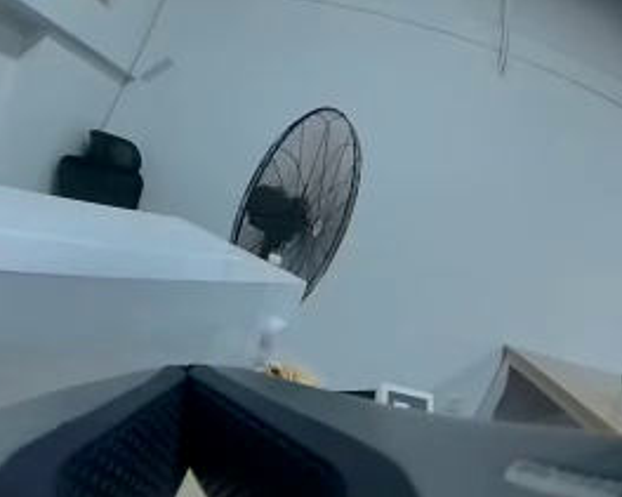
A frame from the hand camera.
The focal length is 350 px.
Prompt: How far from the camera would you say the microwave at (88, 305) is? Measure in feet. Tell me briefly.
Response: Estimated at 0.8 ft.

Prompt: In this picture, how far from the camera is point (411, 144)? Measure in feet. Tell me briefly.
Response: The depth is 5.6 ft.

Prompt: If I'm looking through this camera, how far away is point (364, 264)? Measure in feet. Tell me briefly.
Response: 5.8 ft, roughly.

Prompt: What's the z-distance of point (71, 187) from the camera? Measure in feet. Tell me briefly.
Response: It's about 4.0 ft away.

Prompt: Find the real distance, not the image one, between the microwave at (88, 305) and point (411, 161). Measure in feet. Tell me briefly.
Response: roughly 5.5 ft

Prompt: Has point (411, 161) got more than 3 ft of space between it and the camera? Write 1 for yes and 0 for no.
Response: 1

Prompt: Please report the distance between the lens and point (411, 328). Measure in feet. Tell me briefly.
Response: Roughly 6.0 ft from the viewpoint.

